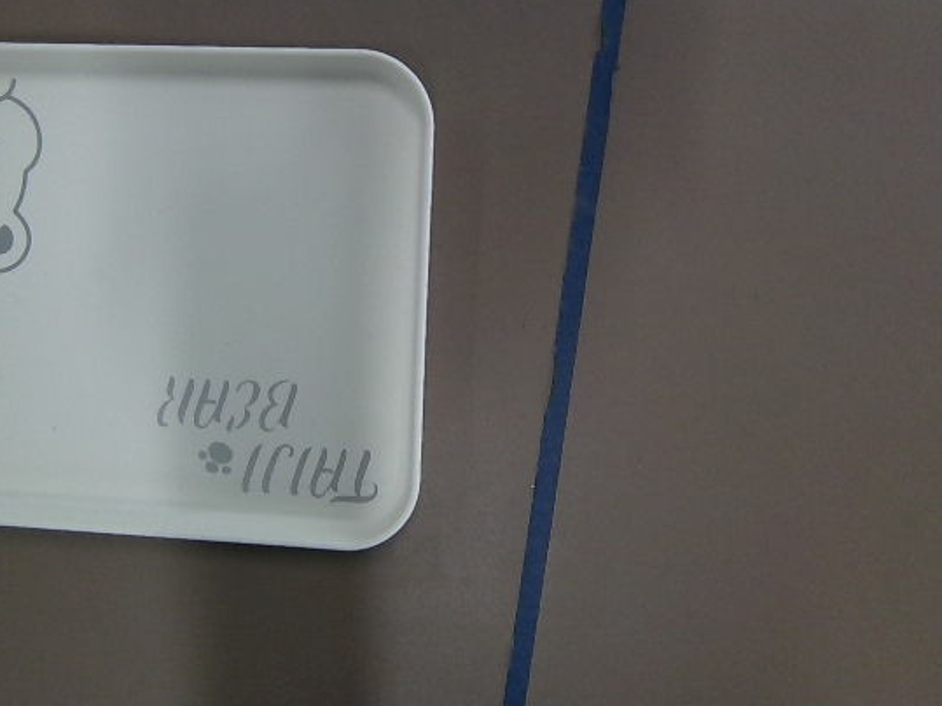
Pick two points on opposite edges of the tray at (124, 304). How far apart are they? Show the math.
Physical size ~ 22.5 cm
Edge pixels: (119, 531), (129, 45)
Size in the image = sqrt((129 - 119)**2 + (531 - 45)**2) = 486 px
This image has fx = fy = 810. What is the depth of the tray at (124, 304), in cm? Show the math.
Depth = focal length * physical size / size in the image = 810 * 22.5 / 486 = 37.5 cm
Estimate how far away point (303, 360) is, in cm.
37.1
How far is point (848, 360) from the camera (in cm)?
35.4
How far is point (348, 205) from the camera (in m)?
0.364
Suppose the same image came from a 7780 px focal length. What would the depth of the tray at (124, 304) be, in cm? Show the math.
Depth = focal length * physical size / size in the image = 7780 * 22.5 / 486 = 360.2 cm
